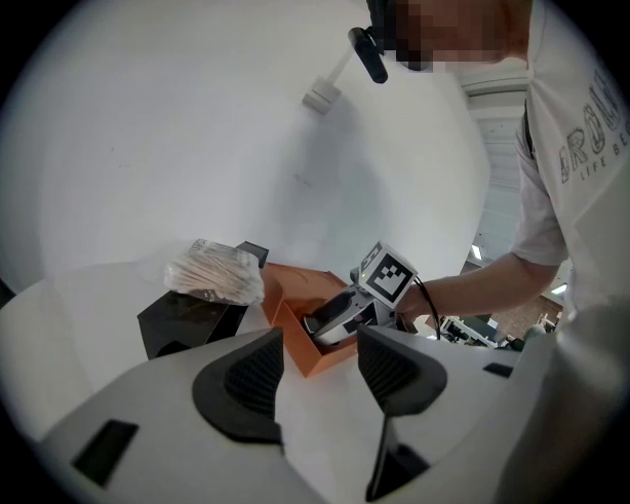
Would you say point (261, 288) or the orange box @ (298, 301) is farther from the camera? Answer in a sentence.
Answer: Between the orange box @ (298, 301) and point (261, 288), the one that lies farther from the camera is the orange box @ (298, 301).
